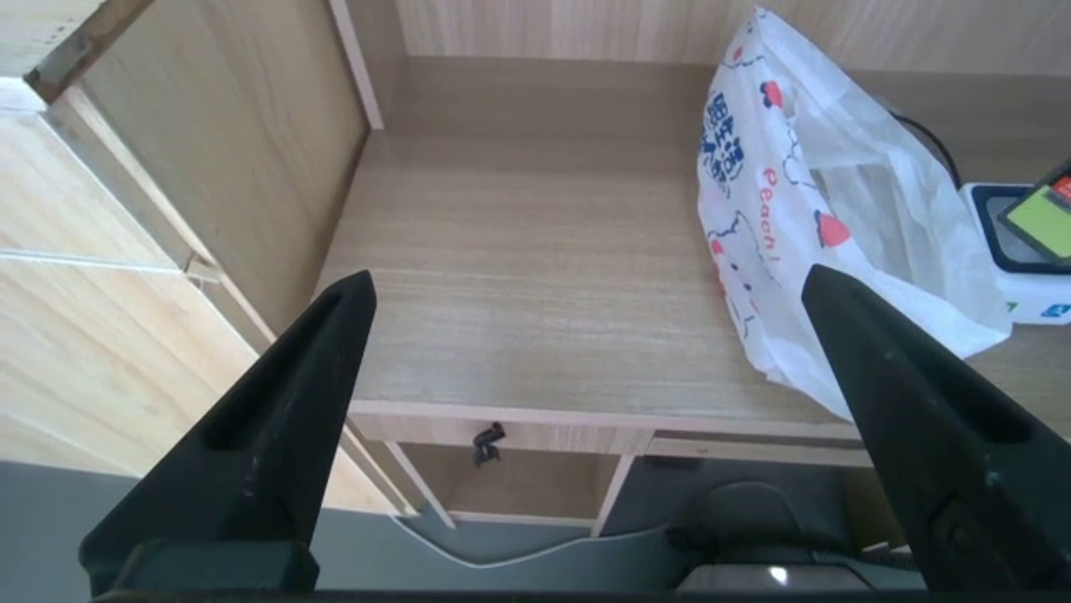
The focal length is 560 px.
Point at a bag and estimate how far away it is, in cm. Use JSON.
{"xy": [809, 206], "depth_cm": 35.2}
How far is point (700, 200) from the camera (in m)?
0.480
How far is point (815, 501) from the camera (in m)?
0.980
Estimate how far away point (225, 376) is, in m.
0.478
